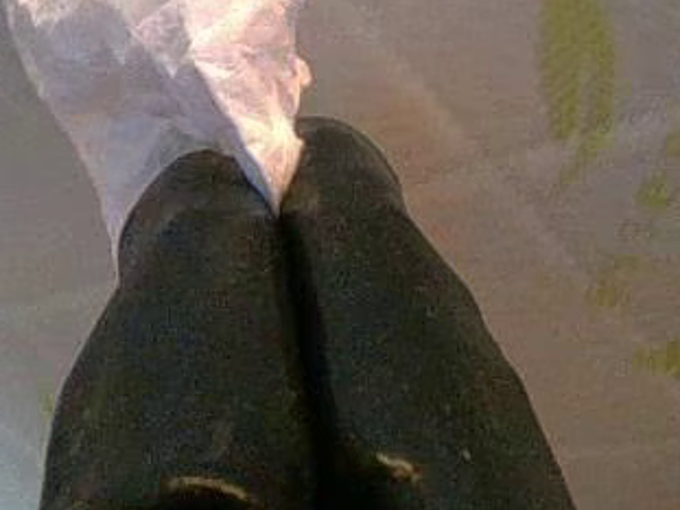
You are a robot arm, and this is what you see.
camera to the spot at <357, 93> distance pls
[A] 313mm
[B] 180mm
B
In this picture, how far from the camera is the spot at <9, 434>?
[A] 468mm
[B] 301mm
A
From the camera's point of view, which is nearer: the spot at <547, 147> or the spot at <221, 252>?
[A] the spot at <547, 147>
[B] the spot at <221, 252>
B
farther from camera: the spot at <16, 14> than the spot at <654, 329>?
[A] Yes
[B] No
B
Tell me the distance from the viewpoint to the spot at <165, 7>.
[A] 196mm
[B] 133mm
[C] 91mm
C
